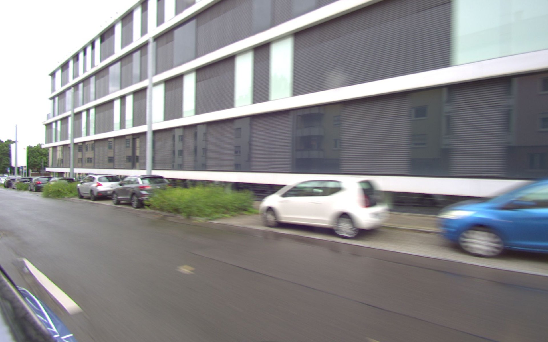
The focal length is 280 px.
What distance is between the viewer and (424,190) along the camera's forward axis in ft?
32.0

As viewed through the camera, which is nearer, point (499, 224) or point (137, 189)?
point (499, 224)

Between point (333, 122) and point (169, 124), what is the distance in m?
13.1

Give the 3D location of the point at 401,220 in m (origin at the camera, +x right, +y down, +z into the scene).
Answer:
(4.12, 1.54, 8.88)

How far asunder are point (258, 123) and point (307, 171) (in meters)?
3.99

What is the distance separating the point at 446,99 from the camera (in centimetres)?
963

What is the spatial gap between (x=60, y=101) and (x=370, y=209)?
47.7 meters

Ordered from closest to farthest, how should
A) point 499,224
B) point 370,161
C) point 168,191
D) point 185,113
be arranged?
point 499,224 → point 370,161 → point 168,191 → point 185,113

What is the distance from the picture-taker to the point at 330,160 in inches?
489

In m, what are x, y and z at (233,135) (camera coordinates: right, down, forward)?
(-2.15, -1.97, 16.65)

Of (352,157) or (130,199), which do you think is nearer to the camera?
(352,157)

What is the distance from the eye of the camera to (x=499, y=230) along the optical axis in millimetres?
5214

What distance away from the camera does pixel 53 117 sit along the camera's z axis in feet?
140

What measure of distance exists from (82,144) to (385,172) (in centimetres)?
3556

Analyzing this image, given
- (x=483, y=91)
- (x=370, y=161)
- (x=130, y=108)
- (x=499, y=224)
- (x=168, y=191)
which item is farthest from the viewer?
(x=130, y=108)

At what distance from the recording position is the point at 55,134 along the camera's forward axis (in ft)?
138

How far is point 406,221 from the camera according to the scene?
8790 millimetres

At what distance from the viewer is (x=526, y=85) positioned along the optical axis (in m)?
8.33

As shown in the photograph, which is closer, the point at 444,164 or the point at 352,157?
the point at 444,164

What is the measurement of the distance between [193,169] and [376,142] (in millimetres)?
12402

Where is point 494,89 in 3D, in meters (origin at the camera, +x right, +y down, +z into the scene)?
(6.93, -2.41, 8.77)

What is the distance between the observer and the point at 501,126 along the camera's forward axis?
8701 millimetres

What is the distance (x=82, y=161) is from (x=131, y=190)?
2580 centimetres
